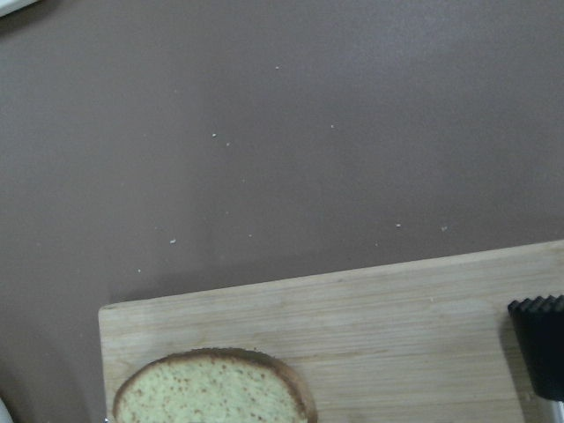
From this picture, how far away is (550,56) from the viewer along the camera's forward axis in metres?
0.21

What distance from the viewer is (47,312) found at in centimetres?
27.2

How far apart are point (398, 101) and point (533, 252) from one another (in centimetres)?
10.2

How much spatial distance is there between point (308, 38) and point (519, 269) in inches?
6.64

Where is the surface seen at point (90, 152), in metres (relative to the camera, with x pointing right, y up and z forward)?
(-0.131, 0.039, 0.276)

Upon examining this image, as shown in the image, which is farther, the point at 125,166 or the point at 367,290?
the point at 125,166

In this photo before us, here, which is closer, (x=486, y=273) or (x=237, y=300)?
(x=486, y=273)

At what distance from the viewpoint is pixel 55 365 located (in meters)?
0.27

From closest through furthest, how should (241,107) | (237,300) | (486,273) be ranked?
(486,273), (237,300), (241,107)

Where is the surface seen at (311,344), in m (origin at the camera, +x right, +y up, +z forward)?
(0.014, -0.068, 0.207)

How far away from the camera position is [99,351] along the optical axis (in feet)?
0.85

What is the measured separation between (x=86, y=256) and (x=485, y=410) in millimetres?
244

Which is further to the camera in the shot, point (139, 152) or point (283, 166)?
point (139, 152)

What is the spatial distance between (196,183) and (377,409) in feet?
0.53

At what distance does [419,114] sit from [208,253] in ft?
0.47

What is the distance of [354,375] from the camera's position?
7.88 inches

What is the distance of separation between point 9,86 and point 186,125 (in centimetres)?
15.3

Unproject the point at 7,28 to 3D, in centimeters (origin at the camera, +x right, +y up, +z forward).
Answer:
(-20.9, 13.8, 30.7)

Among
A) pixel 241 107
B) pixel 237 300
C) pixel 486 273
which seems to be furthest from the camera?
pixel 241 107

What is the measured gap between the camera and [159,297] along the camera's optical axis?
238 mm

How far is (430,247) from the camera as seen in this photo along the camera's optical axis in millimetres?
212

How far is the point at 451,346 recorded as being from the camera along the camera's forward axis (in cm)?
19.1

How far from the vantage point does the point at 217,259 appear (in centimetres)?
24.4
